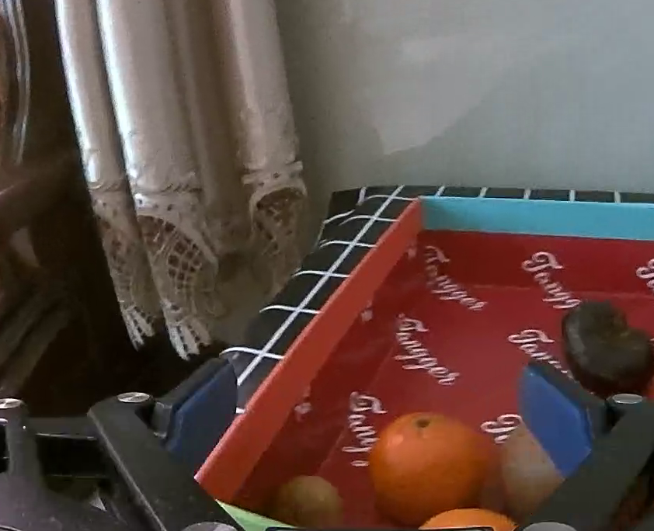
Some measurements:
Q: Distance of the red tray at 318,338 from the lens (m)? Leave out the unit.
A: 0.230
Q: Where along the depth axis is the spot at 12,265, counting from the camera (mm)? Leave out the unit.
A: 585
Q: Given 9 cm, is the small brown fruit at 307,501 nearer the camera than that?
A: No.
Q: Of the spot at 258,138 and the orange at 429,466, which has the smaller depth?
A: orange at 429,466
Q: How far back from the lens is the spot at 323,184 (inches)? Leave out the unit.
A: 23.8
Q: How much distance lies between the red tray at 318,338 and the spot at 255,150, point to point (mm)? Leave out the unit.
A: 348
